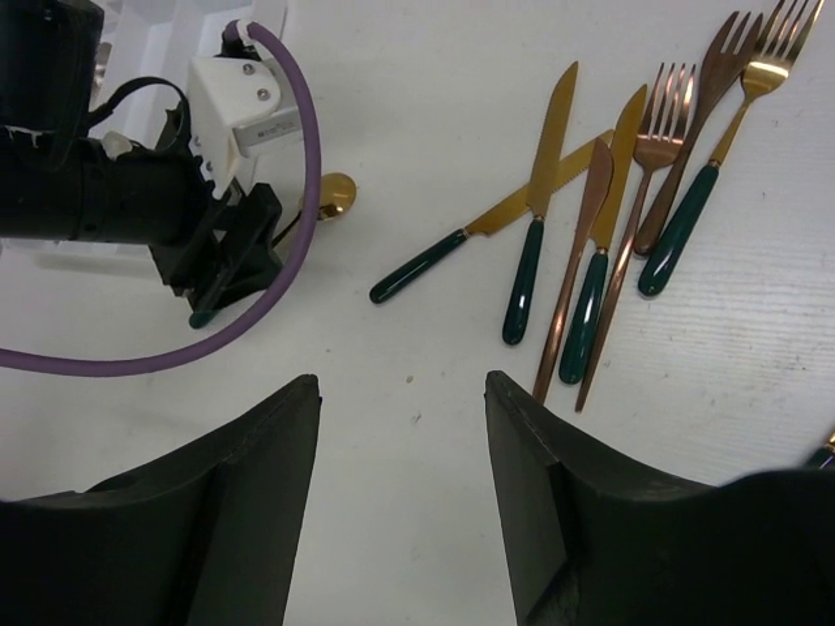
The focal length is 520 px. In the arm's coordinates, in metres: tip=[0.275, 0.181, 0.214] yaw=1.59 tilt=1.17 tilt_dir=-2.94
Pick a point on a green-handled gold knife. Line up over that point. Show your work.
Green-handled gold knife: at (583, 325)
Where the gripper would land: (535, 418)
Error right in the image ≈ 0.035 m
Error up in the image ≈ 0.053 m
Image right, in the arm's axes = (cos(yaw), sin(yaw)) = (cos(1.59), sin(1.59)) = (-0.019, 1.000)
Image up, in the arm's axes = (-sin(yaw), cos(yaw)) = (-1.000, -0.019)
Move = error right × image right + error up × image up = 0.035 × (-0.019, 1.000) + 0.053 × (-1.000, -0.019) = (-0.054, 0.034) m
Goal = tip + move = (0.275, 0.181) + (-0.054, 0.034) = (0.221, 0.215) m
Distance to move = √((-0.054)² + 0.034²) = 0.064 m
Lined up before the move (within 0.02 m)? 0.064 ≥ 0.02, so no
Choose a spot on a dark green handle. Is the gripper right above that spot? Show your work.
Dark green handle: at (666, 257)
Where the gripper would land: (535, 418)
Error right in the image ≈ 0.085 m
Error up in the image ≈ 0.088 m
Image right, in the arm's axes = (cos(yaw), sin(yaw)) = (cos(1.59), sin(1.59)) = (-0.019, 1.000)
Image up, in the arm's axes = (-sin(yaw), cos(yaw)) = (-1.000, -0.019)
Move = error right × image right + error up × image up = 0.085 × (-0.019, 1.000) + 0.088 × (-1.000, -0.019) = (-0.090, 0.083) m
Goal = tip + move = (0.275, 0.181) + (-0.090, 0.083) = (0.185, 0.264) m
Distance to move = √((-0.090)² + 0.083²) = 0.122 m
Lined up (within 0.02 m)? 0.122 ≥ 0.02, so no
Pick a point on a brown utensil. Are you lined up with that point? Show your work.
Brown utensil: at (726, 59)
Where the gripper would land: (535, 418)
Error right in the image ≈ 0.133 m
Error up in the image ≈ 0.208 m
Image right, in the arm's axes = (cos(yaw), sin(yaw)) = (cos(1.59), sin(1.59)) = (-0.019, 1.000)
Image up, in the arm's axes = (-sin(yaw), cos(yaw)) = (-1.000, -0.019)
Move = error right × image right + error up × image up = 0.133 × (-0.019, 1.000) + 0.208 × (-1.000, -0.019) = (-0.211, 0.129) m
Goal = tip + move = (0.275, 0.181) + (-0.211, 0.129) = (0.064, 0.310) m
Distance to move = √((-0.211)² + 0.129²) = 0.247 m
Lined up (within 0.02 m)? 0.247 ≥ 0.02, so no
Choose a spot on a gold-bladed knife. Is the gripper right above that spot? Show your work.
Gold-bladed knife: at (546, 163)
Where the gripper would land: (535, 418)
Error right in the image ≈ 0.021 m
Error up in the image ≈ 0.166 m
Image right, in the arm's axes = (cos(yaw), sin(yaw)) = (cos(1.59), sin(1.59)) = (-0.019, 1.000)
Image up, in the arm's axes = (-sin(yaw), cos(yaw)) = (-1.000, -0.019)
Move = error right × image right + error up × image up = 0.021 × (-0.019, 1.000) + 0.166 × (-1.000, -0.019) = (-0.166, 0.018) m
Goal = tip + move = (0.275, 0.181) + (-0.166, 0.018) = (0.109, 0.199) m
Distance to move = √((-0.166)² + 0.018²) = 0.167 m
Lined up (within 0.02 m)? 0.167 ≥ 0.02, so no
